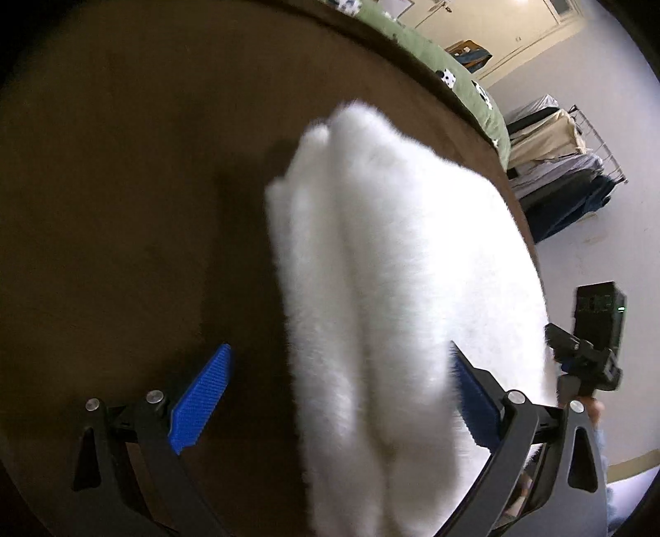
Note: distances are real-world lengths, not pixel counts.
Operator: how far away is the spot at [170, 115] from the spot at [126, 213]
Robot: About 3.3 in.
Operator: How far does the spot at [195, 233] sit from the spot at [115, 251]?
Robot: About 1.7 in.
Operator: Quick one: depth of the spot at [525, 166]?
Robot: About 43.0 in.
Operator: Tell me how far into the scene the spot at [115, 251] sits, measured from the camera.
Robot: About 3.4 in.
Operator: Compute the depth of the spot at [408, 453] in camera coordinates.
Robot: About 3.2 in.
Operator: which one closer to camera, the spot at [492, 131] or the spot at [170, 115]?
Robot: The spot at [170, 115].
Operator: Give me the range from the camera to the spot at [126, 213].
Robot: About 3.7 in.
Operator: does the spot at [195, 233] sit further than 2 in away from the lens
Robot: Yep.
